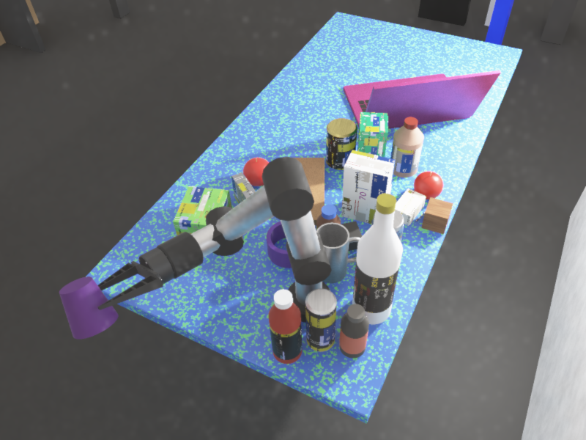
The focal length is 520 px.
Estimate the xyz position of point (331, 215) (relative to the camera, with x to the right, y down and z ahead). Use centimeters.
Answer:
(7.7, -1.0, 103.9)

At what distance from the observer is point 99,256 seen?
1.941 m

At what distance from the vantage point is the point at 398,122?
138.2 centimetres

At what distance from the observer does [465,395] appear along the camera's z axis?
1536 millimetres

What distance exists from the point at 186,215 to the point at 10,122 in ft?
6.102

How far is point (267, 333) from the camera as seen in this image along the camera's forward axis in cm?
99.4

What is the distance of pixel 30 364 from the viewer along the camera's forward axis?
5.418 feet

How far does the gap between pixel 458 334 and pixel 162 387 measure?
3.093ft

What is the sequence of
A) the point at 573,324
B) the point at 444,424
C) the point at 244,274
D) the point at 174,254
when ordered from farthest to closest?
the point at 444,424 → the point at 573,324 → the point at 244,274 → the point at 174,254

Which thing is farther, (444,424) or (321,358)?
(444,424)

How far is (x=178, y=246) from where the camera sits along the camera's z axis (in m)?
0.941

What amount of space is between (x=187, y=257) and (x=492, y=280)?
124.9 centimetres

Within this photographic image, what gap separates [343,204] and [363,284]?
0.932 feet

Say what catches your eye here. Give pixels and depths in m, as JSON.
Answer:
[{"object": "cup", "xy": [86, 308], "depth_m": 0.848}, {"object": "box", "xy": [373, 133], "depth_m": 1.189}, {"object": "bottle", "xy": [406, 148], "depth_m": 1.206}, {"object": "mug", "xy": [338, 254], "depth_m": 1.000}]

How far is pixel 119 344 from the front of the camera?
1689mm

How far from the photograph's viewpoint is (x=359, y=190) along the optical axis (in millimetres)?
1112

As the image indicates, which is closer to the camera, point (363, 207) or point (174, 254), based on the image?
point (174, 254)

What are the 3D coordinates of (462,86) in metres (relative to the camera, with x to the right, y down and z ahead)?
(0.413, -0.324, 1.267)
